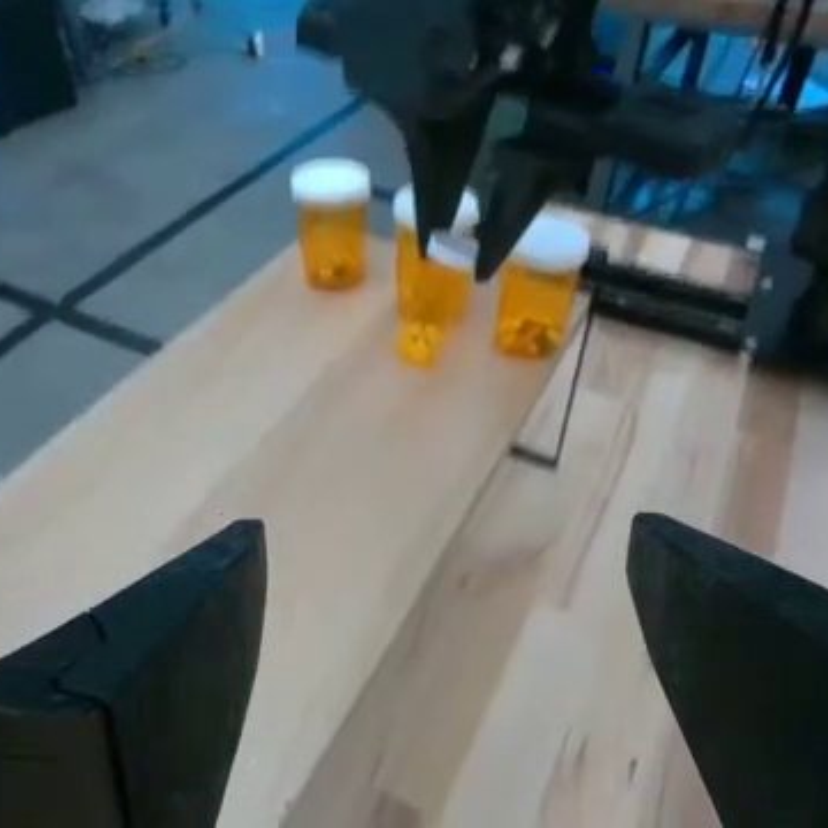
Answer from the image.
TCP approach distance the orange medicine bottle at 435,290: 0.326 m.
